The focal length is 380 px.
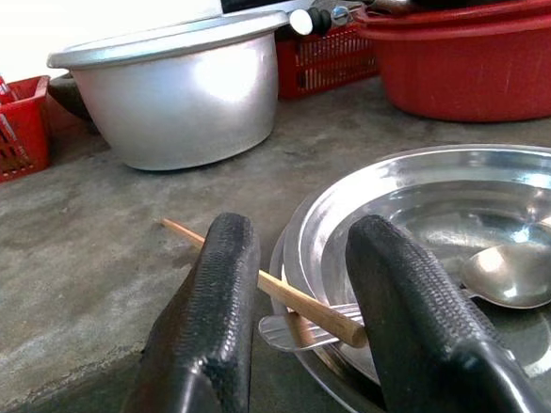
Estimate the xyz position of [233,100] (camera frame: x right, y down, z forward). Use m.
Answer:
(-0.038, -0.095, 0.337)

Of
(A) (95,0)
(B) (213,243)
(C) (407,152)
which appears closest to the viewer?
(B) (213,243)

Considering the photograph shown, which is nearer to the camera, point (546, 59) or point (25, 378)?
point (25, 378)

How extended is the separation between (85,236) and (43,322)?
9.0cm

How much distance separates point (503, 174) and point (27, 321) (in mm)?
271

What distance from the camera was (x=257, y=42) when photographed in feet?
1.073

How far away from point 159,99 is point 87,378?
0.719 feet

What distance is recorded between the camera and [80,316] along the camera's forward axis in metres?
0.213

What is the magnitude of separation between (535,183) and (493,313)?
7.0cm

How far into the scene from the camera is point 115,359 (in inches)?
7.15

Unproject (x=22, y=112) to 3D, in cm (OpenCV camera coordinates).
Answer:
(-27.2, -10.1, 39.9)

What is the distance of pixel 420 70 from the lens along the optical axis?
0.344m

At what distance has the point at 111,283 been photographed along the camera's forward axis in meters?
0.235

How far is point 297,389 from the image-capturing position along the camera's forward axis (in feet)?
0.502

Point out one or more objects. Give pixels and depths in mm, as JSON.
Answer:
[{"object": "spoon", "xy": [514, 274], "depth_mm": 167}, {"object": "wooden chopstick", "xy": [270, 290], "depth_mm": 146}]

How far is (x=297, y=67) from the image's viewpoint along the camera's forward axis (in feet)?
1.642

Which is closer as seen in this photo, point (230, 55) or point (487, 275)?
point (487, 275)

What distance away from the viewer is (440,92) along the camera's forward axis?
34.7cm
